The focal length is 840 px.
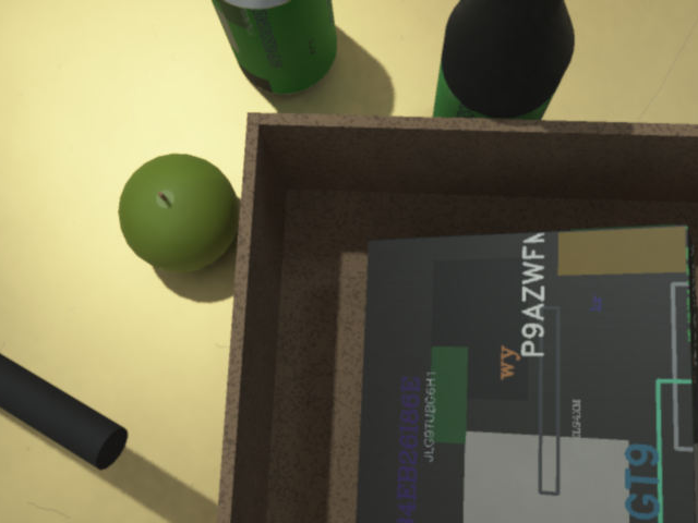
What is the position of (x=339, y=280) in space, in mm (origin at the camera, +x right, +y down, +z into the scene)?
(-6, 12, 510)

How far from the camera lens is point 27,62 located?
550mm

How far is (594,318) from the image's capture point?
40.0 centimetres

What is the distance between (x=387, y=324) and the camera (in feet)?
1.46

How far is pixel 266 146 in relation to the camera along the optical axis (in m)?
0.43

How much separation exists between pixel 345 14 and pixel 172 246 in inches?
7.77

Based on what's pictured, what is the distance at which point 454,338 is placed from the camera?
42.8 cm

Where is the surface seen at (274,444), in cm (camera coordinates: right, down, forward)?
(-4.4, 10.8, 49.4)

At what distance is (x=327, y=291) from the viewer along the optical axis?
50.9 centimetres

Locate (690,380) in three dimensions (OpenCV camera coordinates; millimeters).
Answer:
(153, 53, 378)

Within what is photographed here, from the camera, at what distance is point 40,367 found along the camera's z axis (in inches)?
20.14

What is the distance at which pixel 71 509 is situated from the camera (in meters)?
0.49

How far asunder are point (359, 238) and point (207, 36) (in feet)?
0.55

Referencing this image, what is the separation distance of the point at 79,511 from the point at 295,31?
306 millimetres

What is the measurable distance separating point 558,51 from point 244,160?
0.15 metres

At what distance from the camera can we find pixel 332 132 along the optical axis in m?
0.41
